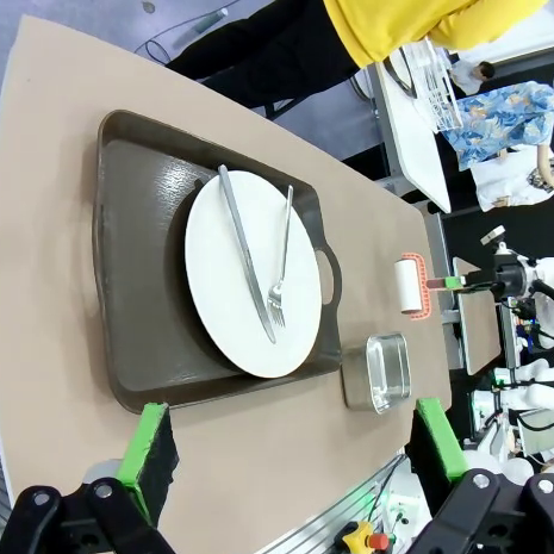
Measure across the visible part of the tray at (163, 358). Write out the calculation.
Actual size ~ 28.1 cm
Edge pixels: (200, 139), (233, 393)
Size in the image = sqrt((233 - 200)**2 + (393 - 139)**2) = 256 px
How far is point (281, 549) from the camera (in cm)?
69.9
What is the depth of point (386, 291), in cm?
89.8
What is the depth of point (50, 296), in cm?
32.0
